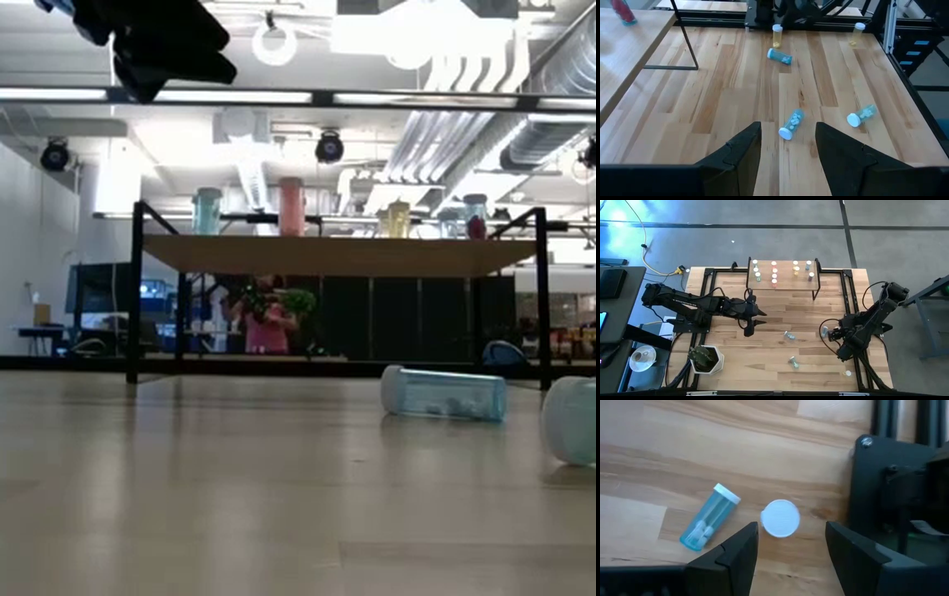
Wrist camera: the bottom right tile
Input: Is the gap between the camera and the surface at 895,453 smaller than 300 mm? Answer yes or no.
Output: yes
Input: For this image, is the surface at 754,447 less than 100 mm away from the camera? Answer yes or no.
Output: no
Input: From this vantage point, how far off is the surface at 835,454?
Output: 197 mm
